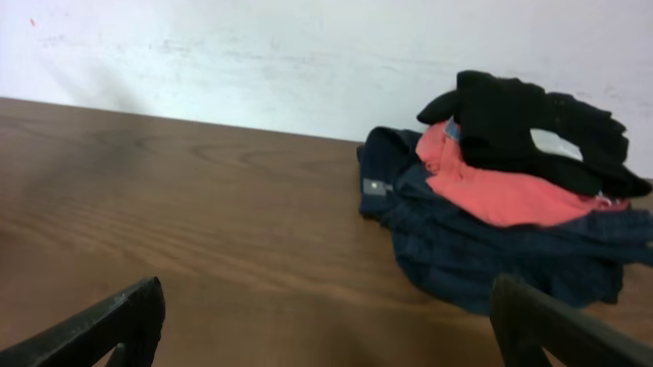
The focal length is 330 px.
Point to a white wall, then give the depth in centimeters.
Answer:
(255, 51), 56.9 centimeters

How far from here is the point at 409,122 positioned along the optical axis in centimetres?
58.4

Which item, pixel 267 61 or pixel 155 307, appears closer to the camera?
pixel 155 307

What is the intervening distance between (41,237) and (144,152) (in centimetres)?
21.1

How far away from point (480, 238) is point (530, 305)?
0.965 feet

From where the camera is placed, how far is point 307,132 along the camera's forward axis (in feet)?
2.081

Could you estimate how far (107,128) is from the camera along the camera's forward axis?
2.089 feet

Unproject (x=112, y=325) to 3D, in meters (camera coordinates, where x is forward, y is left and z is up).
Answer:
(0.075, 0.048, -0.033)

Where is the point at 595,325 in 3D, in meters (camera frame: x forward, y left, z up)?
(0.064, -0.053, -0.028)

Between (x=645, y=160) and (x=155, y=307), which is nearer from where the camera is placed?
(x=155, y=307)

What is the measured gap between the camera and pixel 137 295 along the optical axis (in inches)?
3.34

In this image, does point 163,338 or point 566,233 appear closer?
point 163,338

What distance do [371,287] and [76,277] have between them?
31.8 cm

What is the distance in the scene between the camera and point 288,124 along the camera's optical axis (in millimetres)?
634

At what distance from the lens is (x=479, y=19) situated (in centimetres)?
47.8

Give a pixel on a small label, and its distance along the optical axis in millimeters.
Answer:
[372,188], 431 millimeters

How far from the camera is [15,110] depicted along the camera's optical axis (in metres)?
0.687

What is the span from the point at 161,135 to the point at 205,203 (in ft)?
0.797

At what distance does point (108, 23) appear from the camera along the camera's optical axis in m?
0.596
